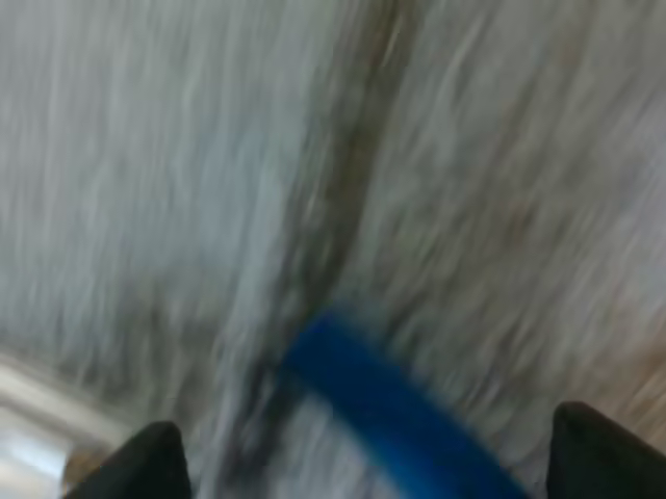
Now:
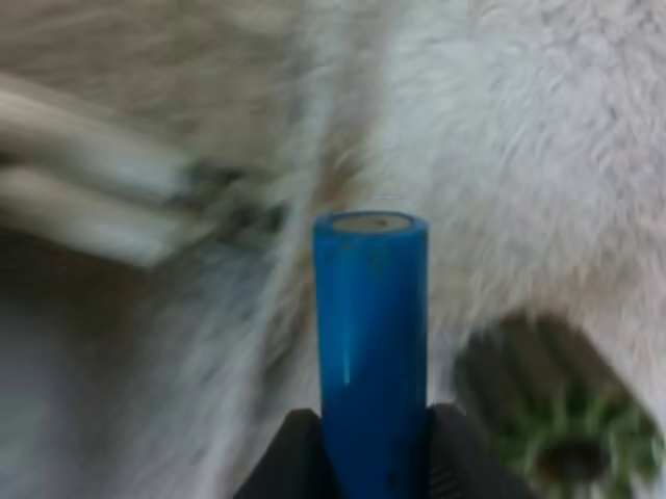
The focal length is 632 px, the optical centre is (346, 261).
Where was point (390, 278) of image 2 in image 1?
moved
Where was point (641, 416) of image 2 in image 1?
out of view
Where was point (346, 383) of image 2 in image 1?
moved
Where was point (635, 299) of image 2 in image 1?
out of view
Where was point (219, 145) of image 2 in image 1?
[136, 415]
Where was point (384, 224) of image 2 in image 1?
moved
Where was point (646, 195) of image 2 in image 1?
out of view
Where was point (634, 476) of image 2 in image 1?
out of view
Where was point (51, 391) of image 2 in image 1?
out of view
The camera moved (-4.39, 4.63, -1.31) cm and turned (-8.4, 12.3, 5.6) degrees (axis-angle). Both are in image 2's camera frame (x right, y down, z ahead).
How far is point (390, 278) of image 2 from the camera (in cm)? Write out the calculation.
Match in image 1: it moved, so can't triangulate
Depth by eye ≈ 7.9 cm
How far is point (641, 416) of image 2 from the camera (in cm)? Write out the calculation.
Match in image 1: out of view, so can't triangulate
Depth by eye ≈ 13.3 cm
